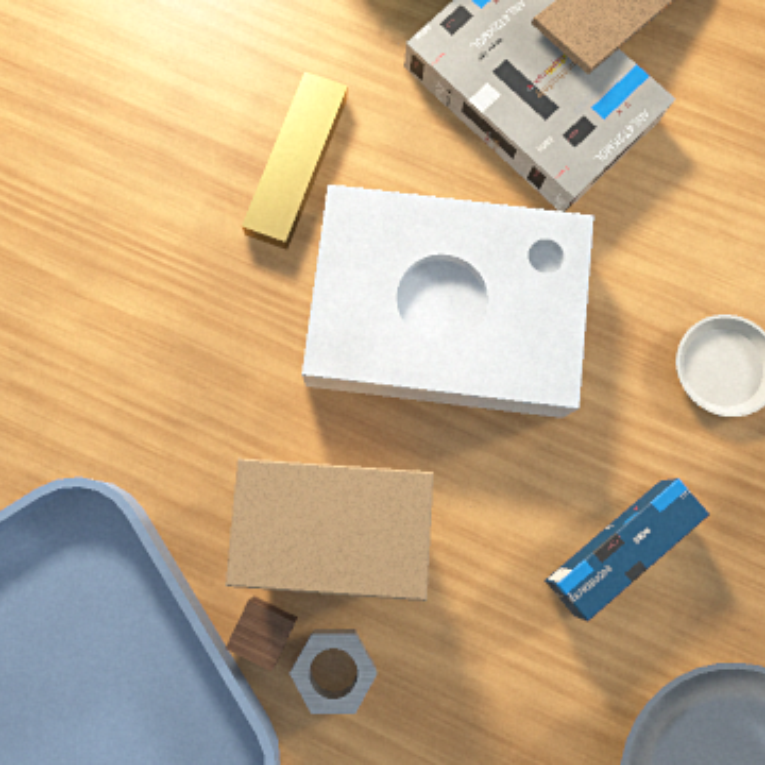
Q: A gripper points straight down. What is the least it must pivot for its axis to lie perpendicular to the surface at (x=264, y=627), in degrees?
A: 0 deg
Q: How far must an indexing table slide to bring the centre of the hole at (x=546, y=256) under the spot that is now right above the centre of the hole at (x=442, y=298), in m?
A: 0.06 m
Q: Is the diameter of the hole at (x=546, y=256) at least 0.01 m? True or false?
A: true
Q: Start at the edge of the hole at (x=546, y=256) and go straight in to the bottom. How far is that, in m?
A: 0.01 m
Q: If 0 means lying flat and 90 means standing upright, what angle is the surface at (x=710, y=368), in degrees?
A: 0 deg
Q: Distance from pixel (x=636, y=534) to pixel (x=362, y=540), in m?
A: 0.18 m
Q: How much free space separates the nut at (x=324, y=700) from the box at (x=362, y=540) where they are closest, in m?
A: 0.03 m
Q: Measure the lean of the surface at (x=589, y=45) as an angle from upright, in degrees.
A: 79 deg
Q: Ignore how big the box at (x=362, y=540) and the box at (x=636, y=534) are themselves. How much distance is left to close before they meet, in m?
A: 0.07 m
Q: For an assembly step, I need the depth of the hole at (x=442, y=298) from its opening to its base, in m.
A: 0.01 m
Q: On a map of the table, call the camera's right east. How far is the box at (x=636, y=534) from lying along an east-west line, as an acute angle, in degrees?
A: 39 deg
